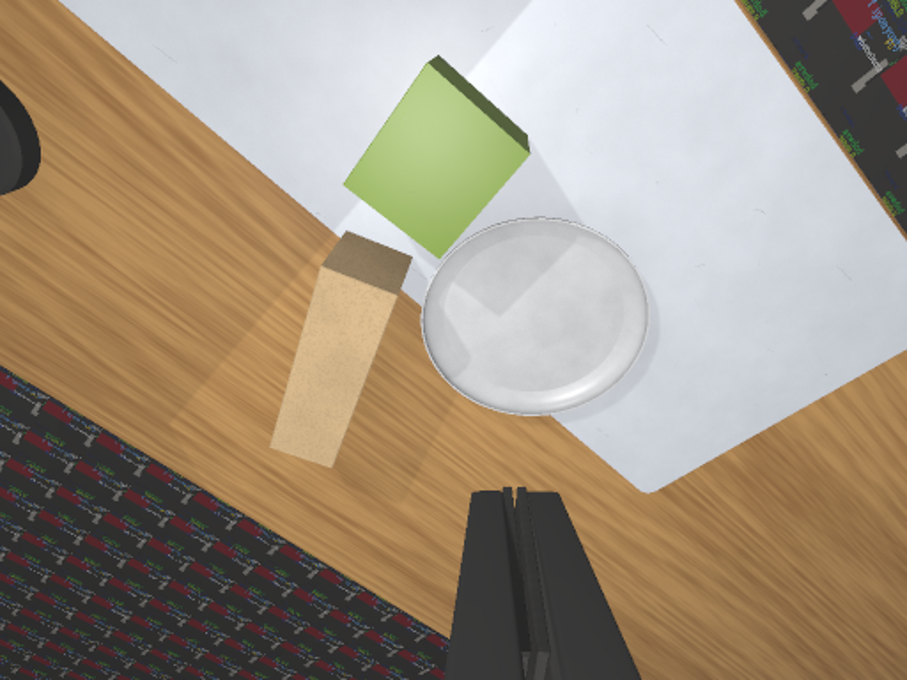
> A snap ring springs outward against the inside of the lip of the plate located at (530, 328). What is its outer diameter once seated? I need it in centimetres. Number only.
16.7
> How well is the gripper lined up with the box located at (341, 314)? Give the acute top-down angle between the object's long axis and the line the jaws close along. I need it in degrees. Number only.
69
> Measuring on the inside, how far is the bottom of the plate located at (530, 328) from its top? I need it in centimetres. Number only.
1.2
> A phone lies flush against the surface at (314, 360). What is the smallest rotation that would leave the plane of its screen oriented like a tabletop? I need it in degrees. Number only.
0
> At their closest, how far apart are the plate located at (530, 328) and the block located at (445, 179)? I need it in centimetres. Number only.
1.1
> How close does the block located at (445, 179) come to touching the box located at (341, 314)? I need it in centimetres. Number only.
3.3
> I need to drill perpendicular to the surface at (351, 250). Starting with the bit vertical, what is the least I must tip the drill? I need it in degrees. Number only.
90
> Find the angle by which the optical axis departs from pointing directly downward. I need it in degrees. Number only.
32
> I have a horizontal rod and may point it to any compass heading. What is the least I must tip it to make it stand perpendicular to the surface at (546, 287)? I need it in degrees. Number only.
90
